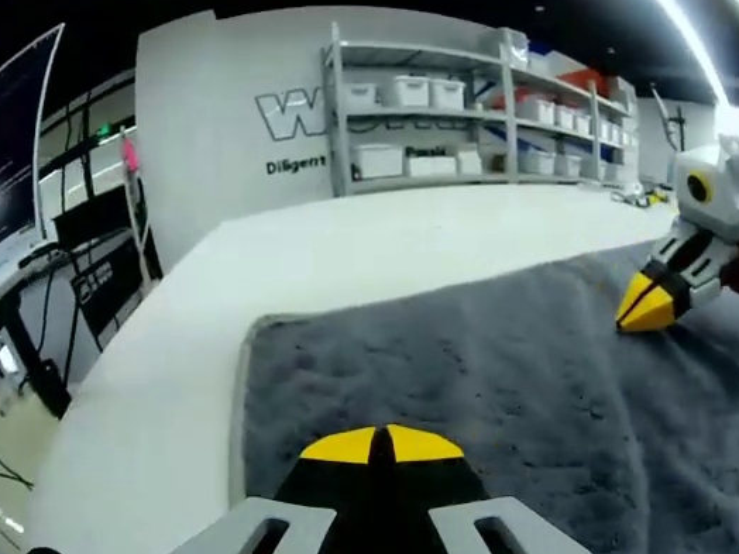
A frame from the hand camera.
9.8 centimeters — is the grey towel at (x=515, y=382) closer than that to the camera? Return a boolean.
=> false
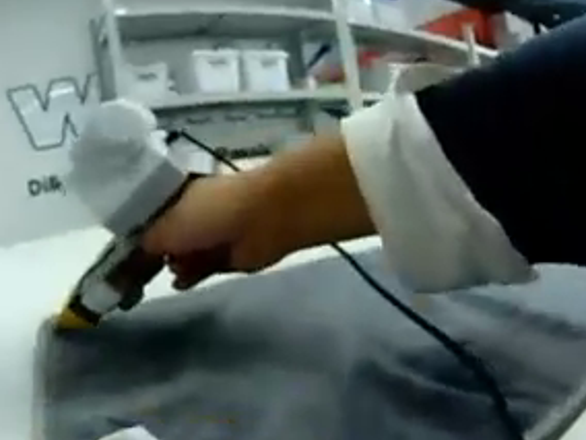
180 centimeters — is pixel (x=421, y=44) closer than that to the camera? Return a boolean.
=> false
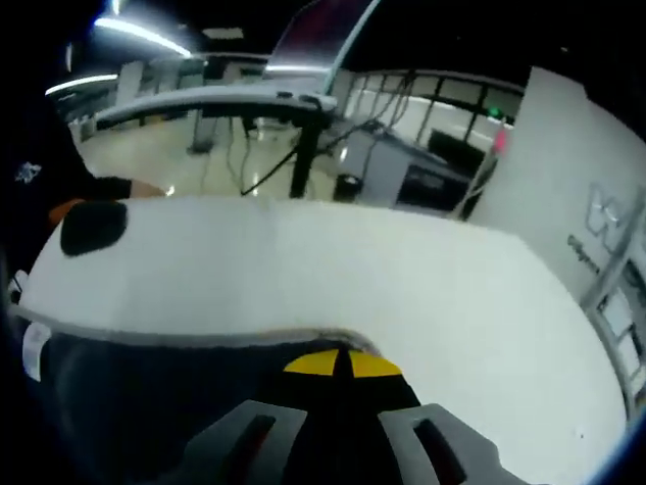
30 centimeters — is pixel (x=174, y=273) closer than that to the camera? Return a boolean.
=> true
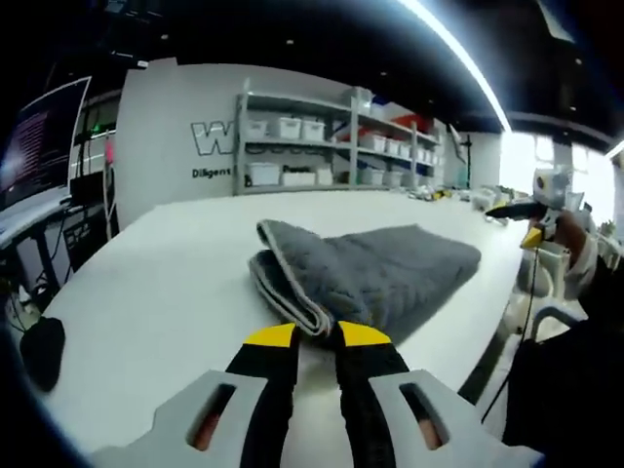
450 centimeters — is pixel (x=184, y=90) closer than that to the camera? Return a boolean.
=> true
